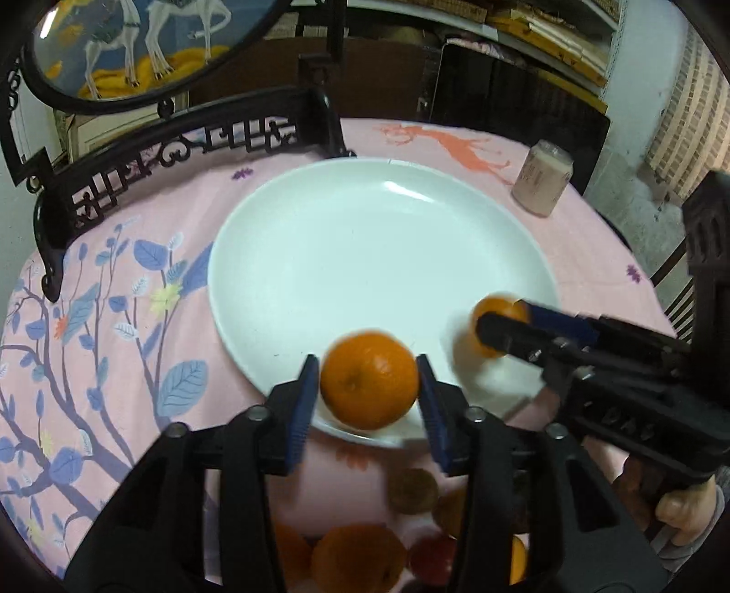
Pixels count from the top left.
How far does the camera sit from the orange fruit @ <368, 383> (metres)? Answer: 0.092 m
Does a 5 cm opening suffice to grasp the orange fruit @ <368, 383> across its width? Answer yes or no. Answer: Yes
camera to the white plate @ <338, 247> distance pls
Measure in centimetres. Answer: 21.7 cm
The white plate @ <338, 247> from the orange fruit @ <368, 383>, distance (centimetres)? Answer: 14.3 cm
